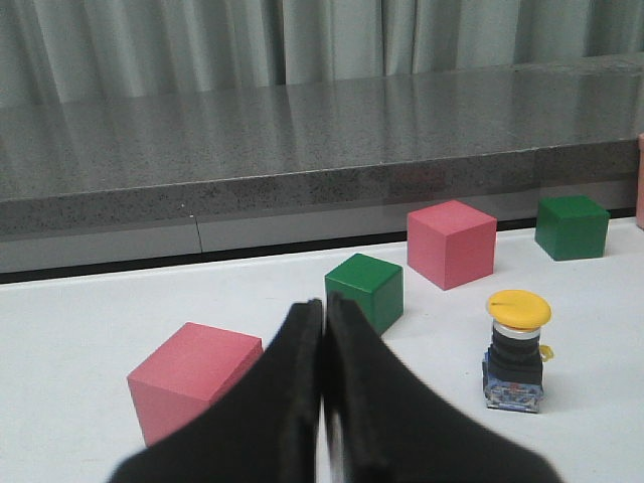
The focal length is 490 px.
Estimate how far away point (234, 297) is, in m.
0.49
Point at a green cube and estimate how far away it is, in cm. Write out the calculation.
Location: (365, 291)
Opposite edges: (341, 264), (403, 310)
Size in pixels = sqrt((403 - 341)^2 + (310 - 264)^2) = 77 px
True size: about 6.8 cm
Depth = focal length * true size / size in pixels = 490 * 6.8 / 77 = 43.3 cm
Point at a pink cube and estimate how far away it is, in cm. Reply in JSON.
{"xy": [191, 377], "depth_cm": 30.0}
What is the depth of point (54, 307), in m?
0.50
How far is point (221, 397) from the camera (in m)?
0.07
